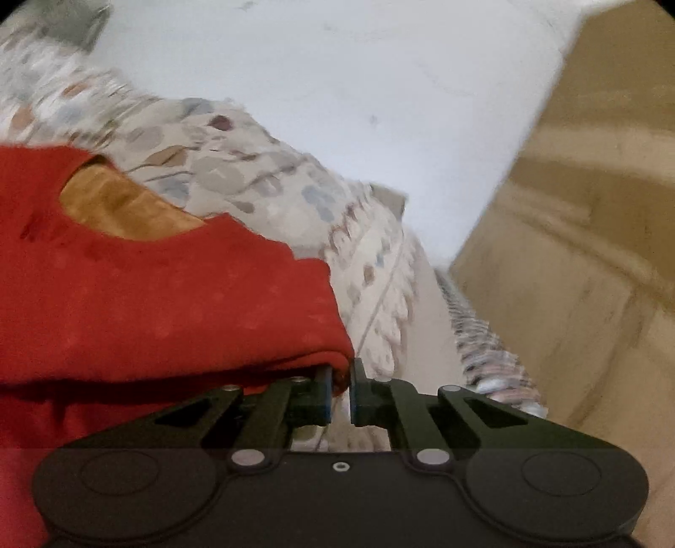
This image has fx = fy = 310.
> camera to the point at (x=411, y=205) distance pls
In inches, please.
49.9 in.
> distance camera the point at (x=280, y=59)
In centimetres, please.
103.5 cm.
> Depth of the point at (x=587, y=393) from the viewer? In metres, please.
About 0.456 m.
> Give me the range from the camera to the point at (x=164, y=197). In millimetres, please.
I'd say 284 mm.
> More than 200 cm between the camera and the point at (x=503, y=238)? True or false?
False.
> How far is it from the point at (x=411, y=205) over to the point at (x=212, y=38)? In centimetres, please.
About 119.2 cm apart.
